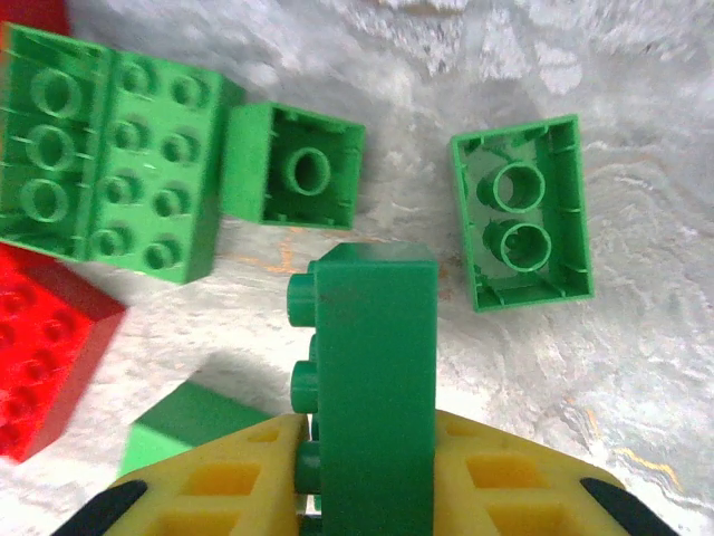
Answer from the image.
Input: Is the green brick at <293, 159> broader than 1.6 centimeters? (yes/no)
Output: yes
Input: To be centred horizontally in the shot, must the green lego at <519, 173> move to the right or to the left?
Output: left
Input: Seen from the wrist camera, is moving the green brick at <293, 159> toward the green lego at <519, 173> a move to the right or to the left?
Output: right
